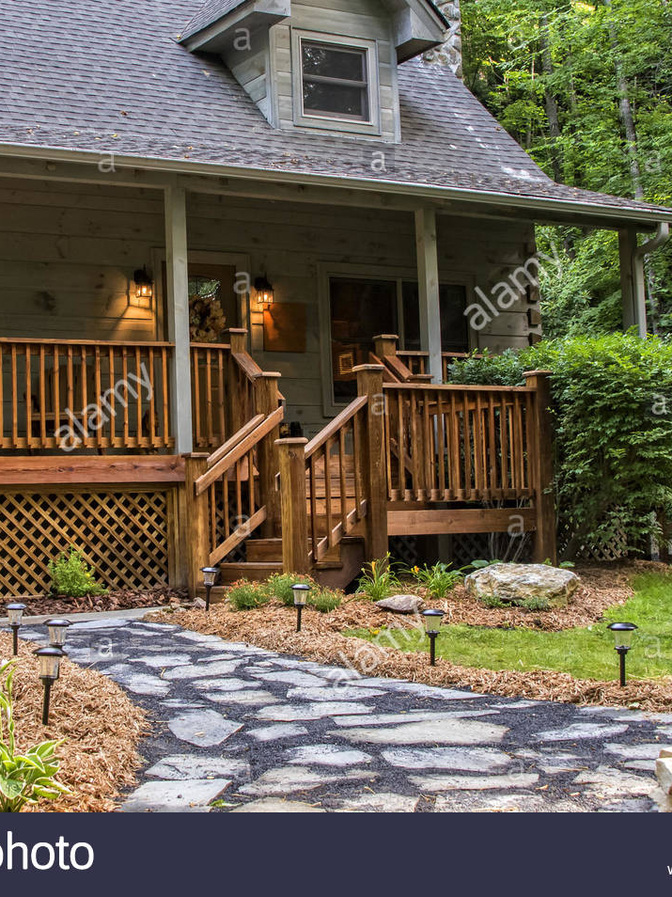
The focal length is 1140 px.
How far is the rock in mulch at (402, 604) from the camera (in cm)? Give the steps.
Opposite edges: (375, 604), (423, 604)
Physical span ~ 32.3 cm
Span in pixels = 423 - 375 = 48 px
Distance = focal length * physical span / span in pixels = 1140 * 32.3 / 48 = 767.1 cm
